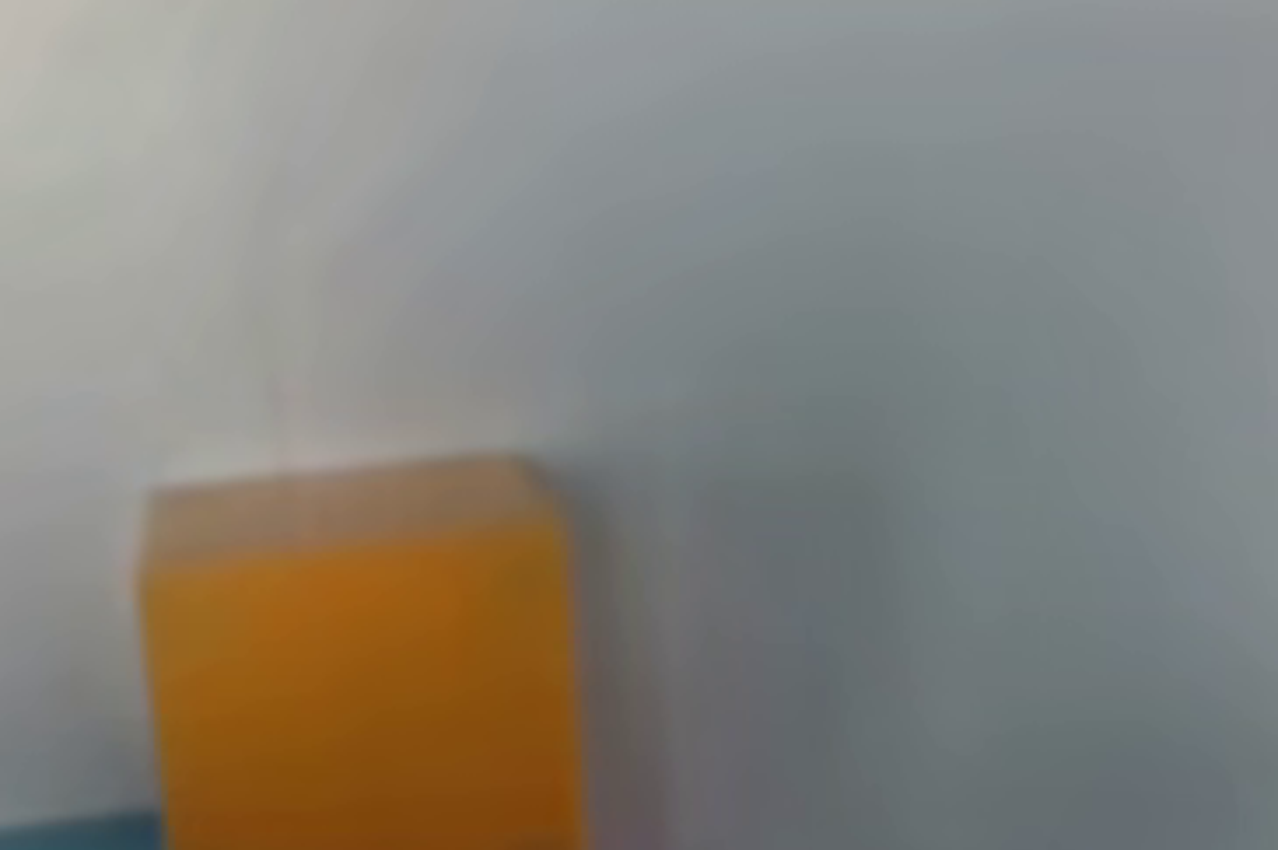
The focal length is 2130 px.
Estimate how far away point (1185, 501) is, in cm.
25.7
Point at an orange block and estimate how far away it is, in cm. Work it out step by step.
Pixel: (362, 652)
Opposite edges: (158, 726), (572, 680)
Apparent span = sqrt((572 - 158)^2 + (726 - 680)^2) = 417 px
Physical span ≈ 3.9 cm
Distance = focal length * physical span / apparent span = 2130 * 3.9 / 417 = 19.9 cm
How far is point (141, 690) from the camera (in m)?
0.24
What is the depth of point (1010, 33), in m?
0.24
